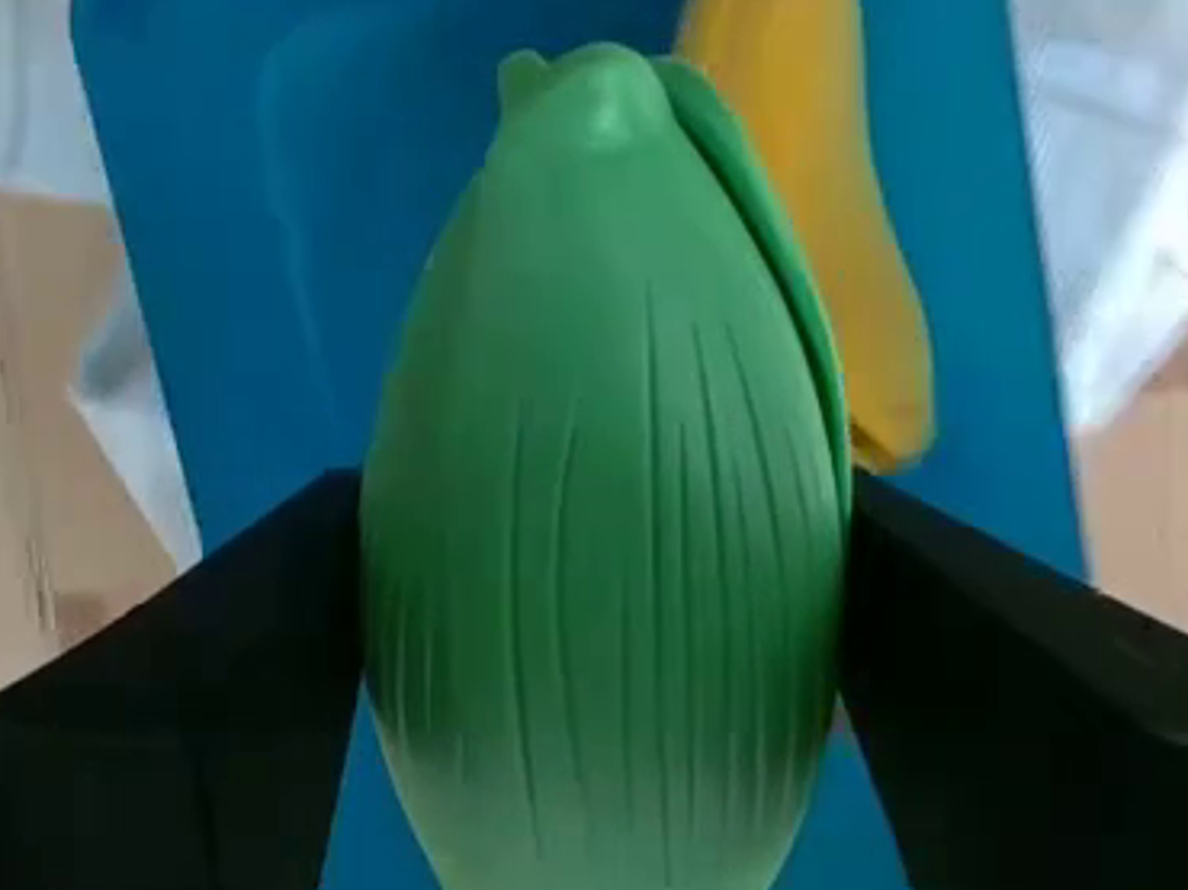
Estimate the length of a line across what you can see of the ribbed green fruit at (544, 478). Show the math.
Real size ~ 4.0 cm
Edge pixels: (364, 478), (849, 478)
Apparent size = 849 - 364 = 485 px
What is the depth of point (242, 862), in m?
0.068
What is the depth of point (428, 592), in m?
0.082
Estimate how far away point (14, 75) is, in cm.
22.0
